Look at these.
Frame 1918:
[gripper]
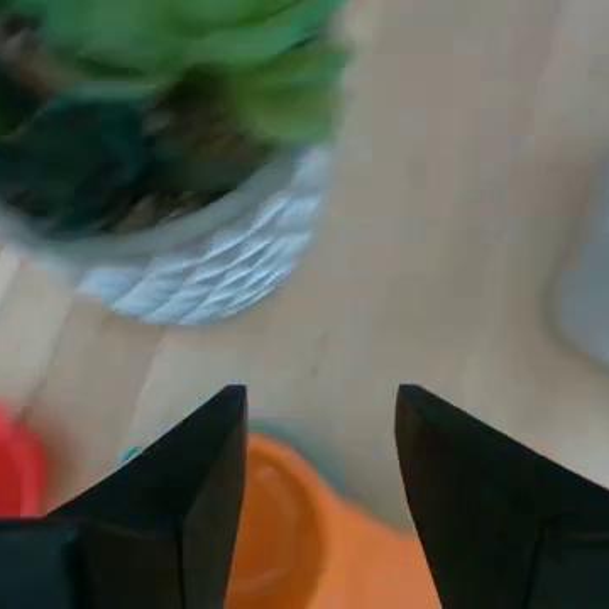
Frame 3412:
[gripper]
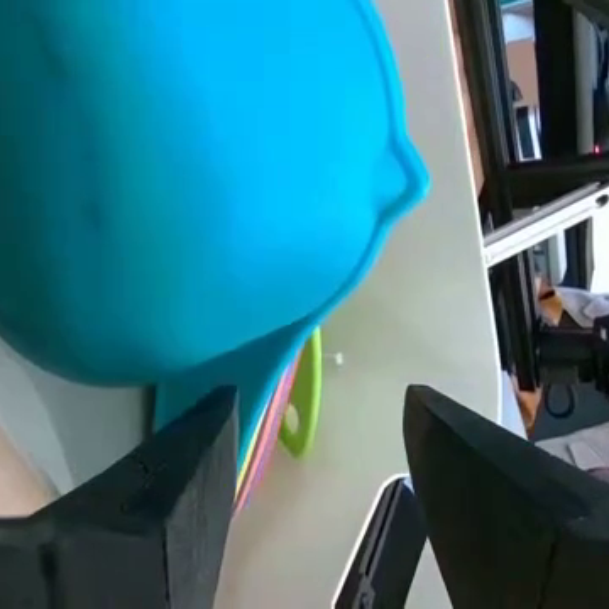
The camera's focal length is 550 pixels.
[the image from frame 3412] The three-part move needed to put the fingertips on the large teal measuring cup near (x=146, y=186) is 3 cm to the left, 5 cm up and 2 cm back.
